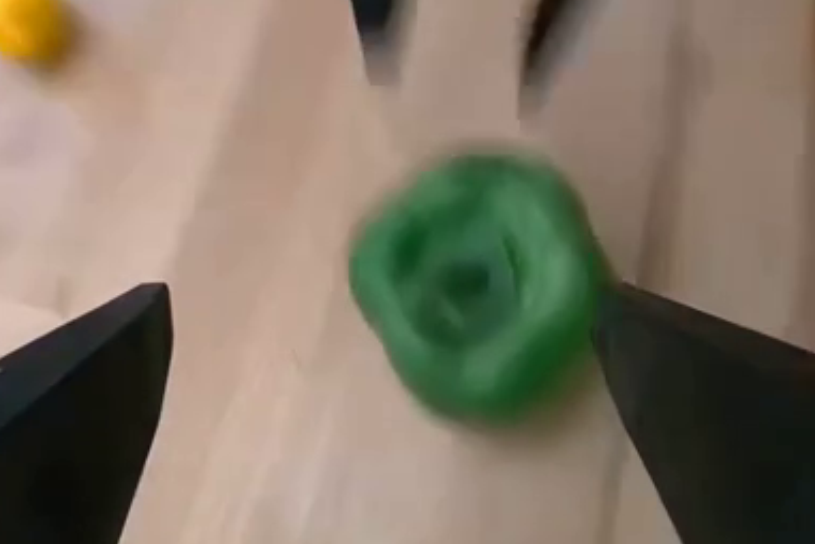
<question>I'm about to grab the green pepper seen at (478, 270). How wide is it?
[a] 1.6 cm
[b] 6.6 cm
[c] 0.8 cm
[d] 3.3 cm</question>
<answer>b</answer>
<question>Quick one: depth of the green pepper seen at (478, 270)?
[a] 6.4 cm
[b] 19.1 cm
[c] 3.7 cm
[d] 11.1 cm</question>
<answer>b</answer>
